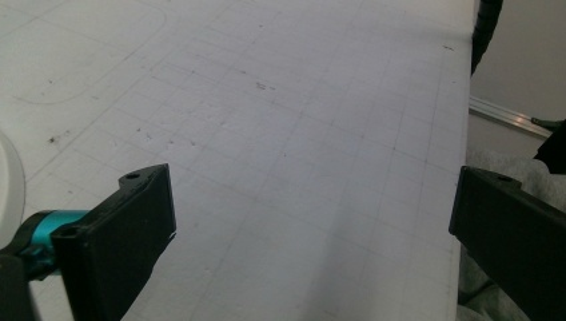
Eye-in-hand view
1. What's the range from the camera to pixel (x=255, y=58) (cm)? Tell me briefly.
From where the picture was taken, pixel (x=255, y=58) is about 25.0 cm away.
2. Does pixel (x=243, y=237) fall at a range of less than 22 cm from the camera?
Yes.
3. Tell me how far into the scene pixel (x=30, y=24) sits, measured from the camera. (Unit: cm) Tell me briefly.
Pixel (x=30, y=24) appears at a camera distance of 24.8 cm.
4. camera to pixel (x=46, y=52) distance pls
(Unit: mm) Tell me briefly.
Pixel (x=46, y=52) appears at a camera distance of 230 mm.
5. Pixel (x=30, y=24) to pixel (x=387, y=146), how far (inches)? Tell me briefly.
Taking depth into account, pixel (x=30, y=24) and pixel (x=387, y=146) are 12.4 in apart.
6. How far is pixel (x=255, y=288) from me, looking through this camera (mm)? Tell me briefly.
The distance between the lens and pixel (x=255, y=288) is 149 mm.
